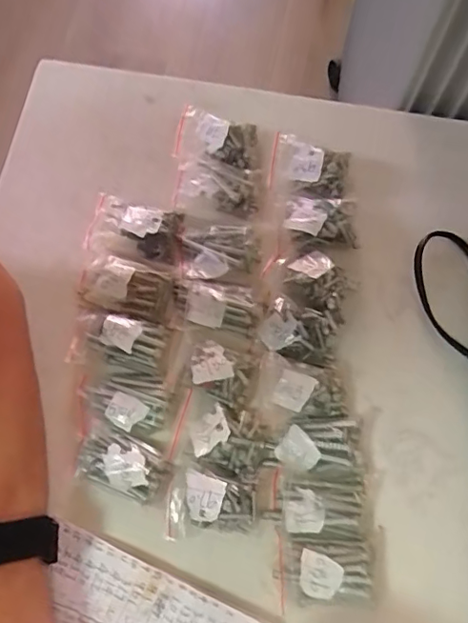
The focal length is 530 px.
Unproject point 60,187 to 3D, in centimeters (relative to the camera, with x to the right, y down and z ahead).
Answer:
(-13.4, -9.6, 41.9)

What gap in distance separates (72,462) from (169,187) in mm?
208

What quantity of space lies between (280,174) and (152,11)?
871mm

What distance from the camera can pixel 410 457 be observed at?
13.76 inches

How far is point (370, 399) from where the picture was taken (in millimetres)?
357

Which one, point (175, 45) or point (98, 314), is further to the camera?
point (175, 45)

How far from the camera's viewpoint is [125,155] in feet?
1.386

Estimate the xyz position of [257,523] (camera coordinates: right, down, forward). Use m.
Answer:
(0.015, 0.134, 0.334)

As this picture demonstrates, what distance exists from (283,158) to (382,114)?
9.3cm

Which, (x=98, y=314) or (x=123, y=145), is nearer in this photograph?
(x=98, y=314)

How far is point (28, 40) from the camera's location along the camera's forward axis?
1.070 meters

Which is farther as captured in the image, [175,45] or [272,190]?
[175,45]

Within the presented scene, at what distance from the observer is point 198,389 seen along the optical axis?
0.351 m

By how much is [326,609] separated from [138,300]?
0.229m

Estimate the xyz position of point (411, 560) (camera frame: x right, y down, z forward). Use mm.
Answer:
(113, 159, 334)

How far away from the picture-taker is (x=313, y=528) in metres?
0.321

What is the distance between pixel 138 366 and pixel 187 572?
0.133 m

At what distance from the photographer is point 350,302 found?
1.226 feet

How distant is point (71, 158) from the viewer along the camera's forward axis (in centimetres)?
42.9

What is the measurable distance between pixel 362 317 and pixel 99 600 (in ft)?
0.811

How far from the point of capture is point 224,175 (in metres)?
0.396

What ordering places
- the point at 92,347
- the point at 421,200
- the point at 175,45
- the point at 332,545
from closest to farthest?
1. the point at 332,545
2. the point at 92,347
3. the point at 421,200
4. the point at 175,45

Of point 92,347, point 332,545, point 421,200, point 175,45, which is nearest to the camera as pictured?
point 332,545
